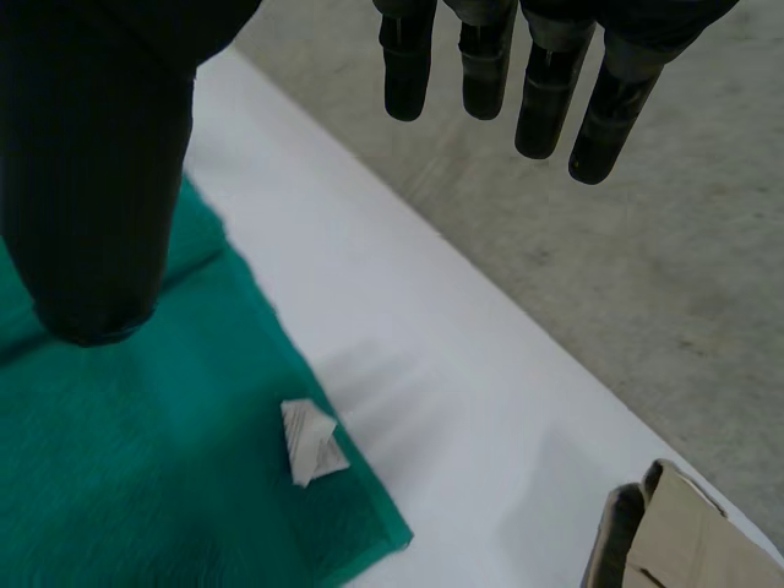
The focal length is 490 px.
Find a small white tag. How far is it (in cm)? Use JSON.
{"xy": [316, 456], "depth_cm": 27.1}
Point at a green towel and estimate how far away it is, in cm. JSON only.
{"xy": [148, 477], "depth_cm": 21.2}
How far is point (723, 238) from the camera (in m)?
0.544
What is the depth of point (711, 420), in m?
0.578
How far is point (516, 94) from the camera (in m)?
0.630
